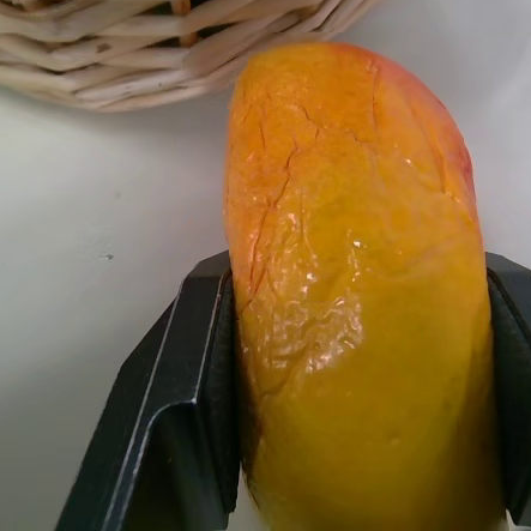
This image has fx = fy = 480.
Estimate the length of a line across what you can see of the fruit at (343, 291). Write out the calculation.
Real size ≈ 3.6 cm
Edges: (236, 300), (484, 280)
Size in pixels = √((484 − 236)² + (300 − 280)²) = 249 px
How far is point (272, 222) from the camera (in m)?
0.066
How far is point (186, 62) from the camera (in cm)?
10.9
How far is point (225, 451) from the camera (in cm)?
6.5
